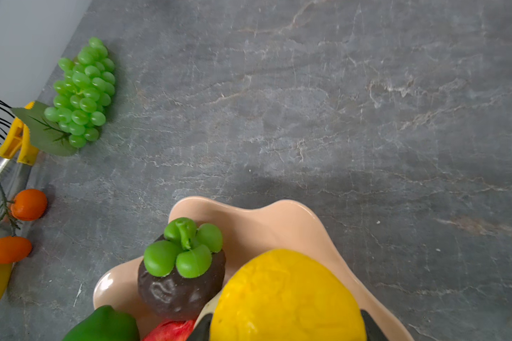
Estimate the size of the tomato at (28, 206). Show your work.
Physical span ≈ 4.2 cm
Opposite edges: (28, 189), (28, 220)
Span in the image = 220 - 189 = 31 px
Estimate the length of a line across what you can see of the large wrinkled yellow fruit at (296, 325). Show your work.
Physical span ≈ 4.7 cm
Opposite edges: (211, 325), (364, 325)
Span in the image = 364 - 211 = 153 px
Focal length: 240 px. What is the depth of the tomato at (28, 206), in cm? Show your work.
Distance = focal length * physical span / span in the image = 240 * 4.2 / 31 = 32.5 cm
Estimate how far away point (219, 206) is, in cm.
18.9
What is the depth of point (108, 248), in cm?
29.5
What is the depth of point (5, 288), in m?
0.332
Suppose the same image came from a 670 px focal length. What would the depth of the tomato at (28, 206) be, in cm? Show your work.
Distance = focal length * physical span / span in the image = 670 * 4.2 / 31 = 90.8 cm
